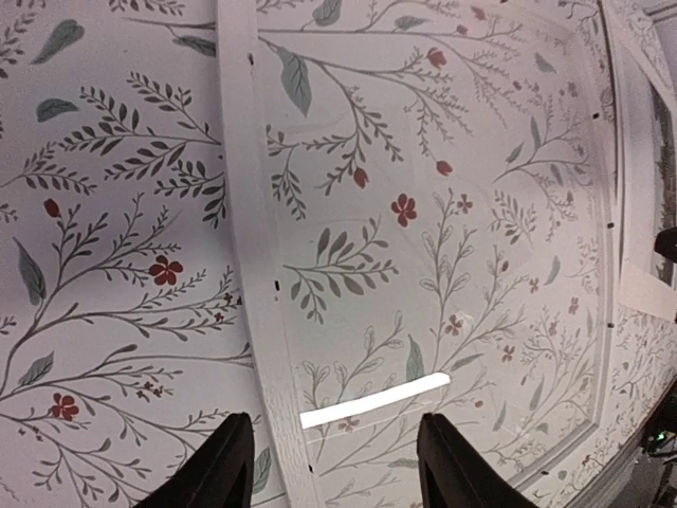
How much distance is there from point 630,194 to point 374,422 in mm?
373

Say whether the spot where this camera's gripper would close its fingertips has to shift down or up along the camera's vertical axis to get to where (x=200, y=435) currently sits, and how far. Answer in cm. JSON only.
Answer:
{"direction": "down", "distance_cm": 4.3}

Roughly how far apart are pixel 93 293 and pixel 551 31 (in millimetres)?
408

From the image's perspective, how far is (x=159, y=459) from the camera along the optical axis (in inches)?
5.84

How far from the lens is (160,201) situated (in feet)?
0.491

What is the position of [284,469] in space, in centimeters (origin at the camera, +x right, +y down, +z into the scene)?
(-2.8, 12.2, 17.3)

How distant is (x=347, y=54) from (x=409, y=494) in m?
0.283

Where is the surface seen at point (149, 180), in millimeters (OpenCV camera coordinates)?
(-84, -31, 148)

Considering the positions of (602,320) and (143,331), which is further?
(602,320)

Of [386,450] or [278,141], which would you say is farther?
[386,450]

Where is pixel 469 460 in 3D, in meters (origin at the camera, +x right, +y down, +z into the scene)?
(0.029, 0.046, 0.066)

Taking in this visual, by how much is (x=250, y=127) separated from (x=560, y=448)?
0.379m

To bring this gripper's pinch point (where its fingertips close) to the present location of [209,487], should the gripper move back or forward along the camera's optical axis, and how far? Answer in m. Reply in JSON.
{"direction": "back", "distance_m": 0.033}

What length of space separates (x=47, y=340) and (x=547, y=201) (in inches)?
13.12

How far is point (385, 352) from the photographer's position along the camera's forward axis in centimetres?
19.4

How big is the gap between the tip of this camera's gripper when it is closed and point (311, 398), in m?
0.090

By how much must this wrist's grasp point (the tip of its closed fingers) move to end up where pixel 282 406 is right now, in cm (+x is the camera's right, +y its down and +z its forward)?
(-2.7, 3.0, 7.9)

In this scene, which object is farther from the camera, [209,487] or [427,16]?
[427,16]

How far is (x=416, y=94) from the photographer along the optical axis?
199 millimetres

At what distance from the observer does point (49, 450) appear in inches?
4.94

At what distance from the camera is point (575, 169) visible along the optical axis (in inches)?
10.40

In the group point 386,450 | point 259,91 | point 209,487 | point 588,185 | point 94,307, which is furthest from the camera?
point 588,185

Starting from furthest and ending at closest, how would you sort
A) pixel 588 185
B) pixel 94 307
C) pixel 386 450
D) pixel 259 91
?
pixel 588 185, pixel 386 450, pixel 259 91, pixel 94 307

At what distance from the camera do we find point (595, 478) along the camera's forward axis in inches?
12.94

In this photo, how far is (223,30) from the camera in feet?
0.472

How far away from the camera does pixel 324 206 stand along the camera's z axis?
7.05 inches

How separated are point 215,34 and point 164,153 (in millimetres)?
68
